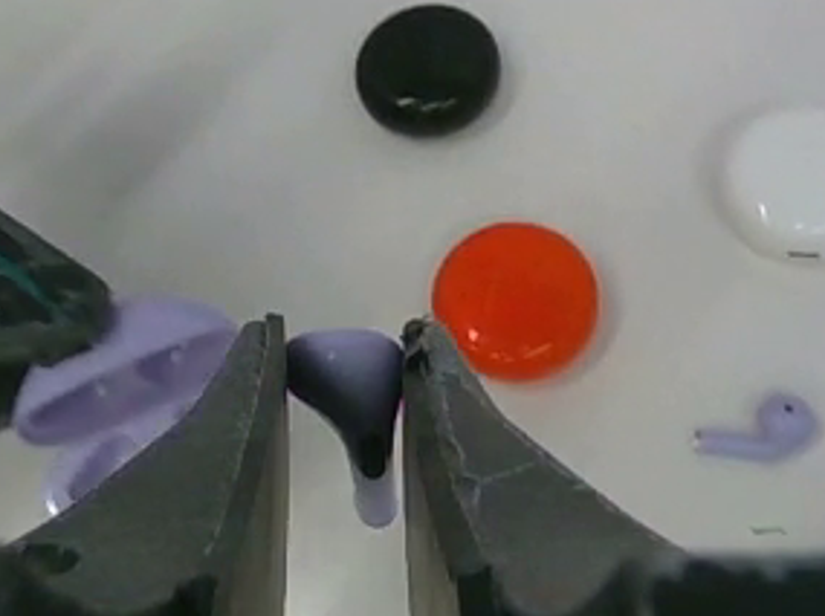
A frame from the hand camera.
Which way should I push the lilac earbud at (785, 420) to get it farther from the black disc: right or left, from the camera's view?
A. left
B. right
B.
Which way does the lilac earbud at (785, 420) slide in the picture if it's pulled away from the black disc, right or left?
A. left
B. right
B.
